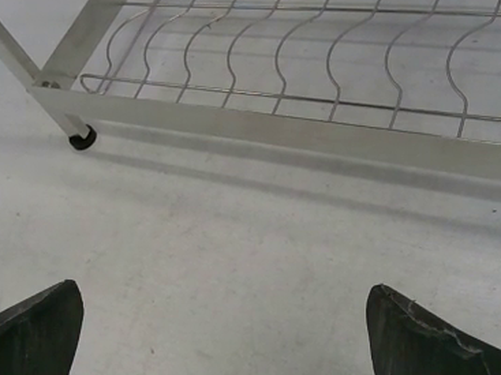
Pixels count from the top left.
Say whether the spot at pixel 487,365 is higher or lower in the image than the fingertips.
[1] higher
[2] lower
2
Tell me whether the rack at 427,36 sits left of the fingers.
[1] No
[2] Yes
1
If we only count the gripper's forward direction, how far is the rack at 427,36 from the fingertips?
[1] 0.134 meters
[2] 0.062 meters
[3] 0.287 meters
3
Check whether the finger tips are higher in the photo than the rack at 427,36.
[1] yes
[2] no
2
